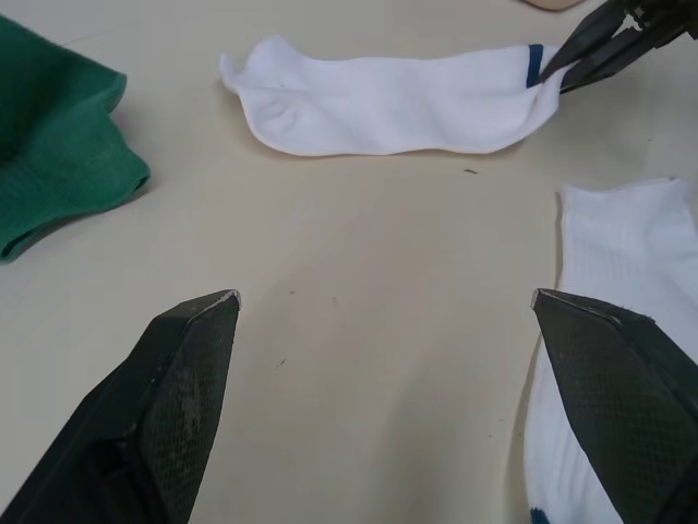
Can you estimate how far the spot at pixel x=426, y=499 is from the spot at pixel x=606, y=435?
[a] 0.074 m [b] 0.114 m
[a] 0.074 m
Can you estimate how far the spot at pixel x=480, y=420 is from the spot at pixel x=137, y=147?
[a] 0.190 m [b] 0.398 m [c] 0.091 m [d] 0.043 m
[a] 0.190 m
Can you estimate how far the spot at pixel x=238, y=149 is from the spot at pixel x=621, y=63?
[a] 0.215 m [b] 0.130 m
[a] 0.215 m
Where along the depth axis is the spot at pixel x=606, y=435, counting from the camera?
[a] 0.073 m [b] 0.044 m
[a] 0.073 m
Is the spot at pixel x=480, y=420 more distant from the camera than 0.068 m?
[a] Yes [b] No
[a] Yes
Relative to the spot at pixel x=137, y=147, how far back does the spot at pixel x=110, y=66 sit?
[a] 0.011 m [b] 0.033 m [c] 0.019 m
[b] 0.033 m
Estimate how far from the lens the spot at pixel x=621, y=63 is.
[a] 0.126 m [b] 0.238 m
[b] 0.238 m
